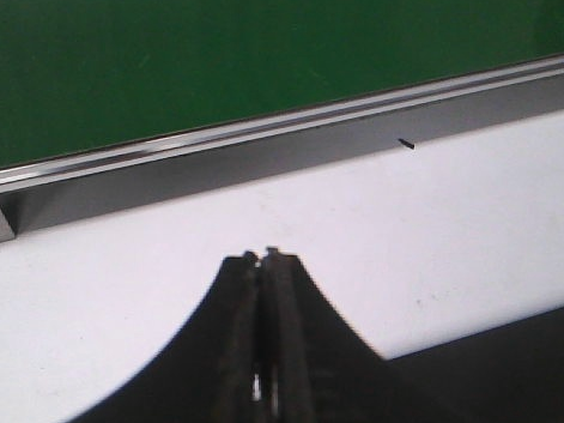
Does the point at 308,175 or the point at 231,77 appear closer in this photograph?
the point at 231,77

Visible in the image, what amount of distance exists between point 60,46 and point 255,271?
30.3 cm

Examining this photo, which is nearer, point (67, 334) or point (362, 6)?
point (67, 334)

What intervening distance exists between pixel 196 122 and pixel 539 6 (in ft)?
0.87

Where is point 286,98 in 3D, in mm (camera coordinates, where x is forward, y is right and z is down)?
(357, 3, -69)

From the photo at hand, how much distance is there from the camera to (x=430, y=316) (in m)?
0.37

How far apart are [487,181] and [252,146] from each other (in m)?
0.17

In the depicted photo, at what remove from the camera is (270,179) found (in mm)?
410

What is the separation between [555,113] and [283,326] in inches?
17.50

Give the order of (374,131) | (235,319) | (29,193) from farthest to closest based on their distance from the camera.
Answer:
(374,131) → (29,193) → (235,319)

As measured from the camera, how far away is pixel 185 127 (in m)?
0.34

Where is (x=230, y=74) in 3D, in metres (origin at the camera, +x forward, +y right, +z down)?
(0.362, -0.032, -0.086)

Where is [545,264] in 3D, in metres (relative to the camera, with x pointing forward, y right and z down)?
(0.400, 0.172, 0.034)

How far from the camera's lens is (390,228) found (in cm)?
40.1

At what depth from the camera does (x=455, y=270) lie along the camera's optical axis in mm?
391

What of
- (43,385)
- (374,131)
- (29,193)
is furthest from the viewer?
(374,131)

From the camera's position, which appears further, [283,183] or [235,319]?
[283,183]

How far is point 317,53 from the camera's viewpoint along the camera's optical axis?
0.38 metres

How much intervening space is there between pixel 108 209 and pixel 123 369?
0.10 meters

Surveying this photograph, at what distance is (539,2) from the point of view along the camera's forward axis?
0.42m

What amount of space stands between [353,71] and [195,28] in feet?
0.35

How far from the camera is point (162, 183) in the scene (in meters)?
0.40

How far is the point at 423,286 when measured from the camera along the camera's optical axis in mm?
383
